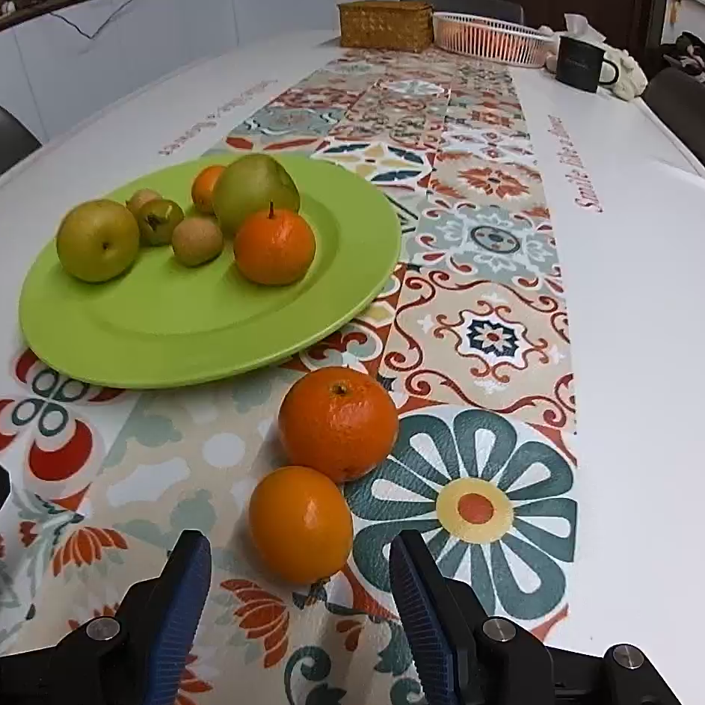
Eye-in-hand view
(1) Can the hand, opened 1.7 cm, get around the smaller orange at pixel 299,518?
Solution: No
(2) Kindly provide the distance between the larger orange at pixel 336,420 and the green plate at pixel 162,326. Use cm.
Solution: 11.6 cm
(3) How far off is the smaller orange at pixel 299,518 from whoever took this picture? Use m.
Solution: 0.134 m
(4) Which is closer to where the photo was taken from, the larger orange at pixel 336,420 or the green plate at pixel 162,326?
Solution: The larger orange
